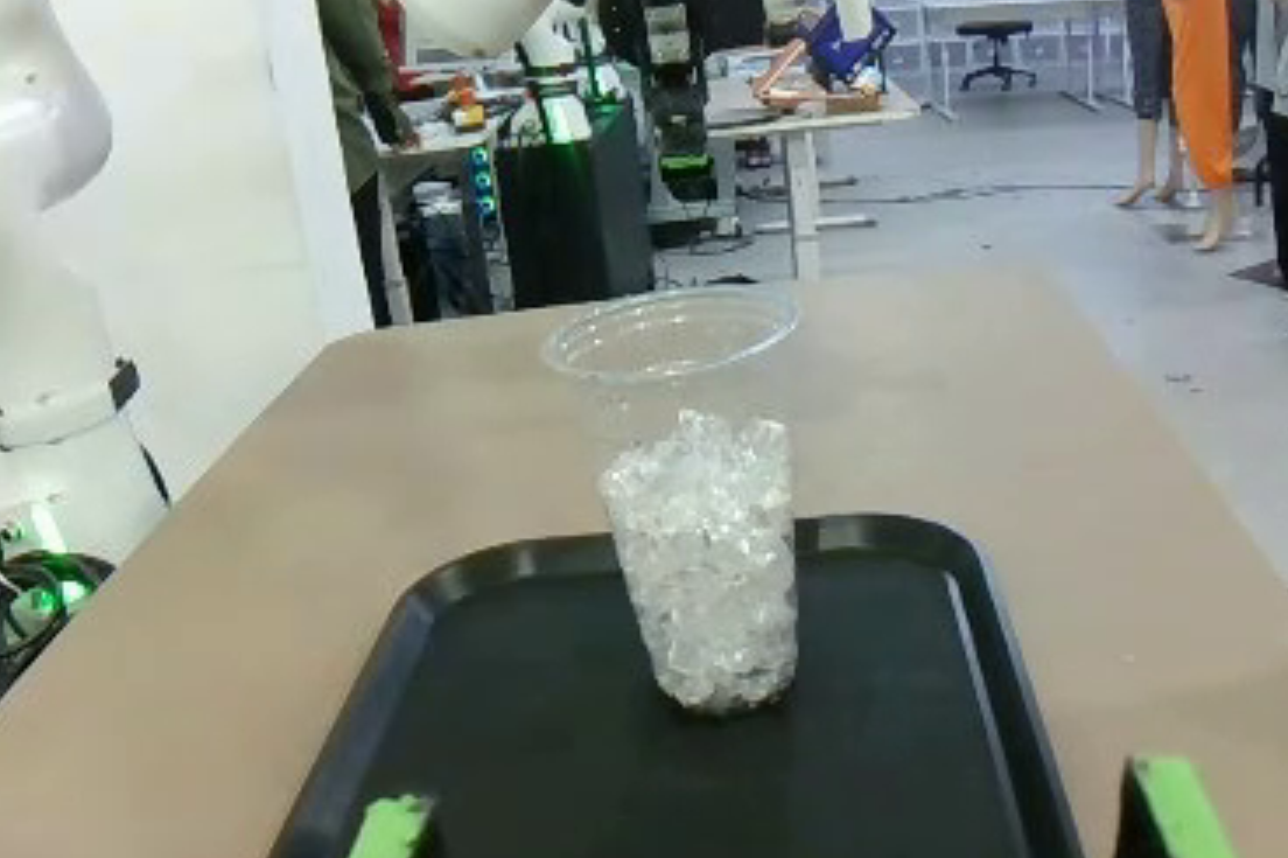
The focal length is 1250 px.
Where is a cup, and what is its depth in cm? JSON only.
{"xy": [694, 513], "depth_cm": 43.1}
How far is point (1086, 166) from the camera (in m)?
5.215
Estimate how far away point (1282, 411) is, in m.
2.751
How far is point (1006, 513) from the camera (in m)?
0.604
